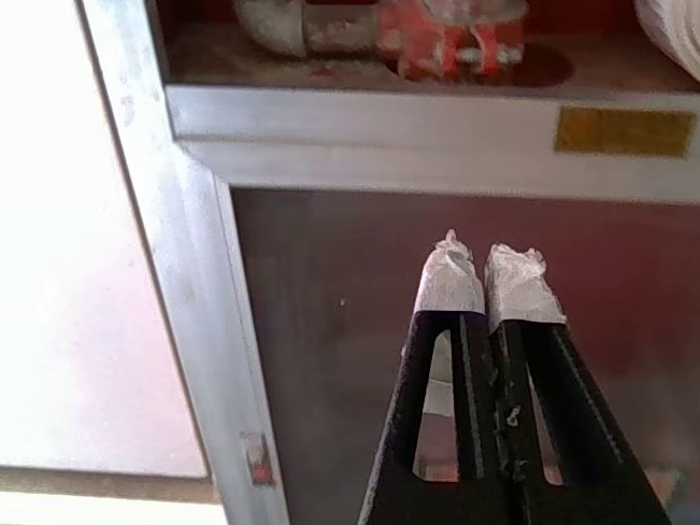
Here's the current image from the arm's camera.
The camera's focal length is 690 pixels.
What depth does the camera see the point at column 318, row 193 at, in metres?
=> 0.513 m
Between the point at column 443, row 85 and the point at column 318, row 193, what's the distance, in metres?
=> 0.118 m
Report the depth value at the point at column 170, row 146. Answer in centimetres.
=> 50.8 cm
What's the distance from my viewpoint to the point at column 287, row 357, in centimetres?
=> 62.0 cm
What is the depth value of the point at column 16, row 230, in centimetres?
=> 85.5 cm
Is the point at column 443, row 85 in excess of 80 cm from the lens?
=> no
